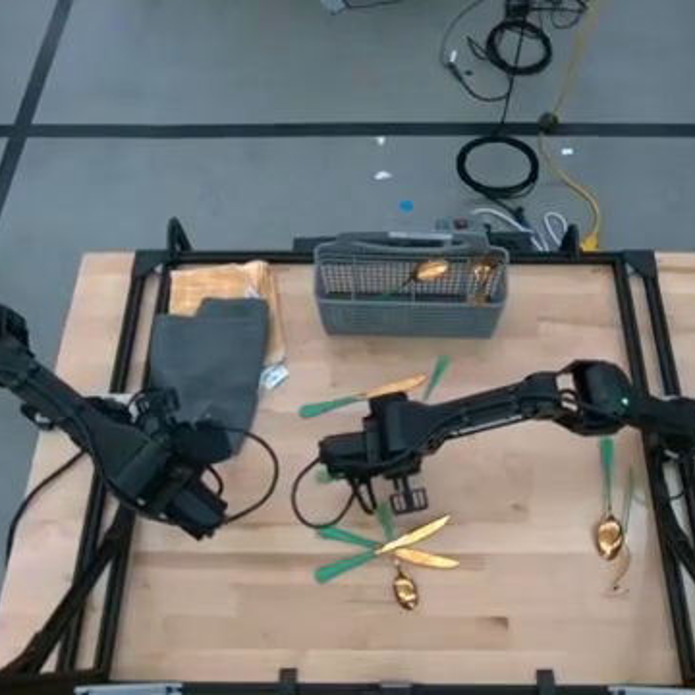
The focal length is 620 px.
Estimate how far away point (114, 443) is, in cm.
65.8
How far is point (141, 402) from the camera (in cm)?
82.4
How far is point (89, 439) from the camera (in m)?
0.66
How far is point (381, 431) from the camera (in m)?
0.77
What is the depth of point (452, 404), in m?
0.75
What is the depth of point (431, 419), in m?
0.75
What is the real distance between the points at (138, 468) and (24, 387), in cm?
14.6
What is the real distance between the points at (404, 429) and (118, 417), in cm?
44.3
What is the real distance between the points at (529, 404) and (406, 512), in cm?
30.0
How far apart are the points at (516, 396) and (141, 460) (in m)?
0.42
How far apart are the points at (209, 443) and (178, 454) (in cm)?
12.0
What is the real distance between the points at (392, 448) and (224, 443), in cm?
23.2
